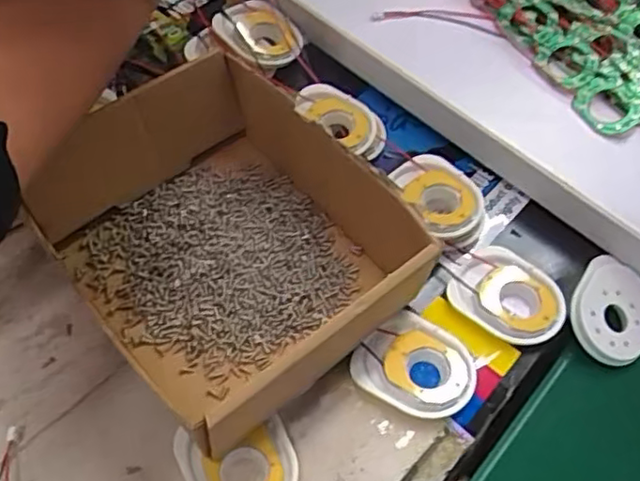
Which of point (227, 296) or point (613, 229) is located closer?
point (227, 296)

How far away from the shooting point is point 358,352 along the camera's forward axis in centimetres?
32.7

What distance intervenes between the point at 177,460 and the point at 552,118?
296 mm

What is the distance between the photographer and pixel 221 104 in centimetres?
37.5

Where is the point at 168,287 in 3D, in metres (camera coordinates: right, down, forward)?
(-0.076, 0.023, 0.330)

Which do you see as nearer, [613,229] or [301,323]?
[301,323]

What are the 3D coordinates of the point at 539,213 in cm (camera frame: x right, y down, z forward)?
(12.8, -1.6, 38.8)

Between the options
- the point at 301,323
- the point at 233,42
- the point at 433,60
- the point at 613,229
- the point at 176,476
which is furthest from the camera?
the point at 433,60

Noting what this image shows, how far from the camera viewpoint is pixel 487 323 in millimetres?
344

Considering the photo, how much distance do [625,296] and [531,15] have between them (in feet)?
0.63

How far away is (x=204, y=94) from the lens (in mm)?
366

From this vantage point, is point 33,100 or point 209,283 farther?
point 209,283

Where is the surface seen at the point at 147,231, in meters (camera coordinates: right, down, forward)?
(-0.091, -0.005, 0.349)

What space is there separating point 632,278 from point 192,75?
0.872ft

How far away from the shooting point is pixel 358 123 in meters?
0.40

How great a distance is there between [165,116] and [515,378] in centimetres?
22.5

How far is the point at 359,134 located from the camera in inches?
15.43

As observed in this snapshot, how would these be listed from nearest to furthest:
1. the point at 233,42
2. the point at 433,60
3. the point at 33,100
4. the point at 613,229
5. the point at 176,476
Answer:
the point at 33,100, the point at 176,476, the point at 613,229, the point at 233,42, the point at 433,60

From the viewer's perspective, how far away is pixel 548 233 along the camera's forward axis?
380 millimetres

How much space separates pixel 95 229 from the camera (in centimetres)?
34.8

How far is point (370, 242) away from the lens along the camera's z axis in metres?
0.35

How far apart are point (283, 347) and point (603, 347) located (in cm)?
16.5

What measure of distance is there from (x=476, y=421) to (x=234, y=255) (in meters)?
0.14
